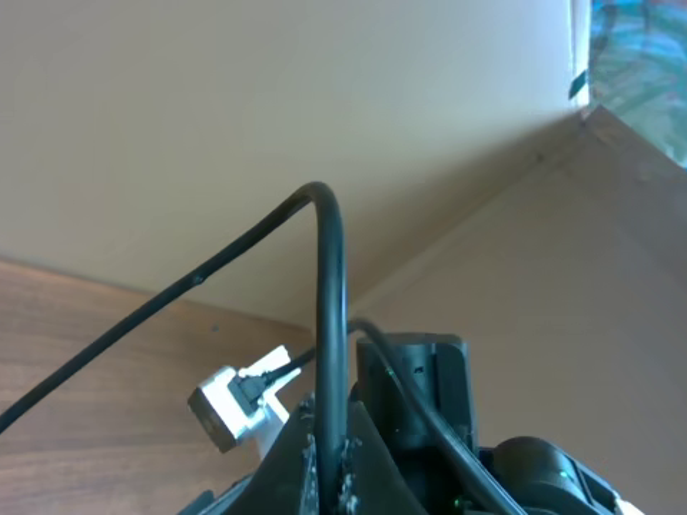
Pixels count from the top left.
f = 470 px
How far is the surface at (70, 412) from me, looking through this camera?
18.6 inches
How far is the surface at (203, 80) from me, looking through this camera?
18.7 inches
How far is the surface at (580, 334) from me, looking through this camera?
32.5 inches
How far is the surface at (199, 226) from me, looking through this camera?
25.2 inches
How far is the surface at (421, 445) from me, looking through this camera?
8.8 inches
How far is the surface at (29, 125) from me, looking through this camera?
16.6 inches
